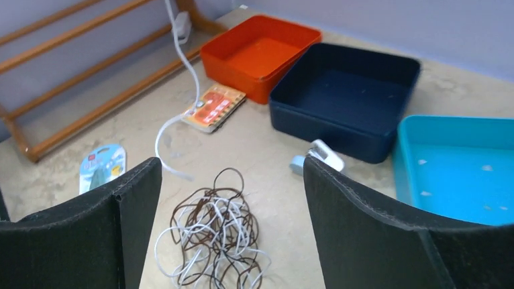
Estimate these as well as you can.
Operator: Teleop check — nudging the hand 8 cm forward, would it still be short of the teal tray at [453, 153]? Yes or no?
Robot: yes
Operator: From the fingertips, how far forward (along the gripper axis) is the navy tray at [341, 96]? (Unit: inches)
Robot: approx. 11.2 in
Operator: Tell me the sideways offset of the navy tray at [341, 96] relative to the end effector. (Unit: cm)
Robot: right by 18.6 cm
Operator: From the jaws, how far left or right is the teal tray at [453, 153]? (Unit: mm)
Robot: right by 296 mm
